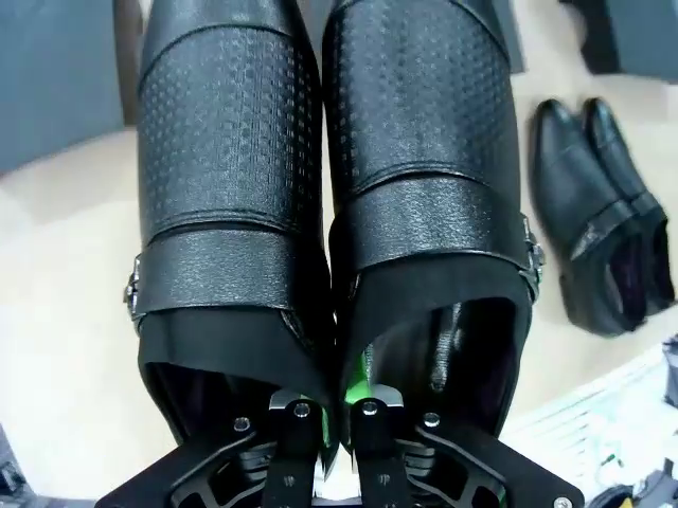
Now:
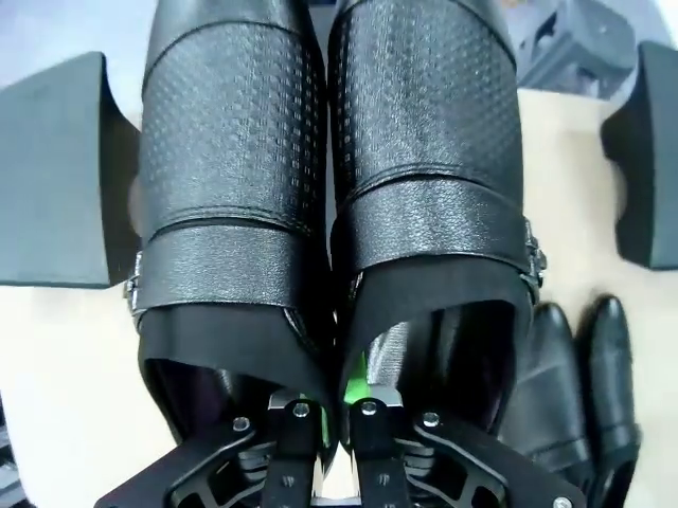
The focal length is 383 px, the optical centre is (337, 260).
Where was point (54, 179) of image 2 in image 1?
[54, 36]
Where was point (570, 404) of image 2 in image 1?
[596, 179]
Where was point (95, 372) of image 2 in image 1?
[96, 264]
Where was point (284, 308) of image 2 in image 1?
moved
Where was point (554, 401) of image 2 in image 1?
[582, 178]
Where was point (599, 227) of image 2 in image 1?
[566, 54]
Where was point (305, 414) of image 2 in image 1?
on the gripper
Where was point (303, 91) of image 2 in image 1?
moved
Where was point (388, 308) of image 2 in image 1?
moved
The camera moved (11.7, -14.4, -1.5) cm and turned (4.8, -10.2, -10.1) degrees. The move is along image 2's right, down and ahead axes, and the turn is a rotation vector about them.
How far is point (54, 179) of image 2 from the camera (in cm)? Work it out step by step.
In image 1: (54, 36)
Lens distortion: too large to triangulate
Depth by eye ≈ 31.8 cm
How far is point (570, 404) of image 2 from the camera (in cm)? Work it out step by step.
In image 1: (596, 179)
Lens distortion: too large to triangulate
Depth by eye ≈ 30.2 cm
